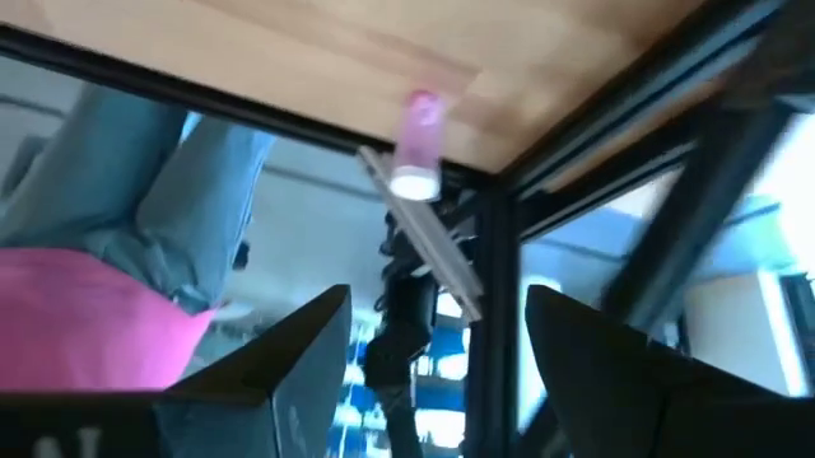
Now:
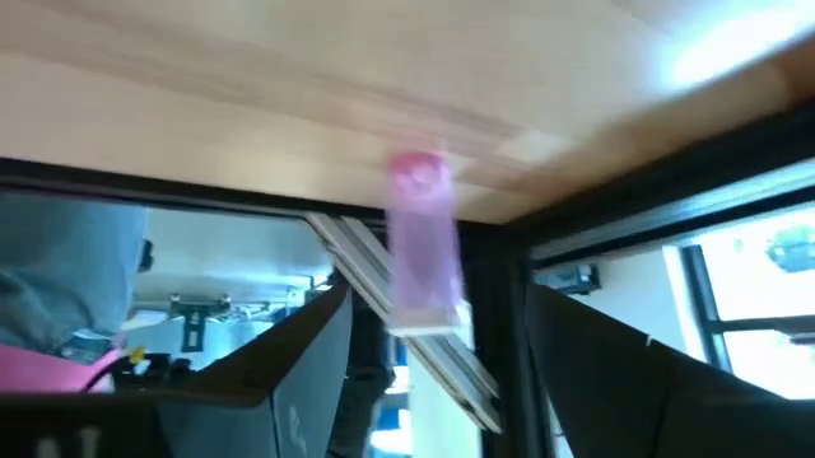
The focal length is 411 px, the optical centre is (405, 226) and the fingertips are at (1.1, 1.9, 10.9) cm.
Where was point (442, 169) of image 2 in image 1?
[436, 105]
